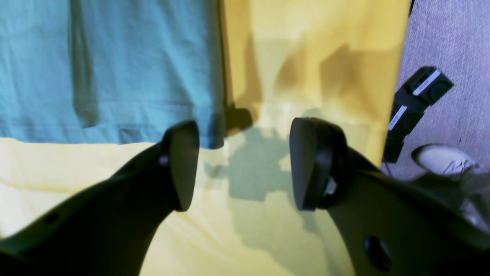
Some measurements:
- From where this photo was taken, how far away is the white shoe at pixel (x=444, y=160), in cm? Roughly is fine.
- 78cm
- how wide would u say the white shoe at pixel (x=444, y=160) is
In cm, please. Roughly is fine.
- 11cm
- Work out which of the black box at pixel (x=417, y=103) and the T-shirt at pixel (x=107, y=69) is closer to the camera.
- the T-shirt
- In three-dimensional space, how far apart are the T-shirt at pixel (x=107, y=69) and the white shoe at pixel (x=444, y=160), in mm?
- 1059mm
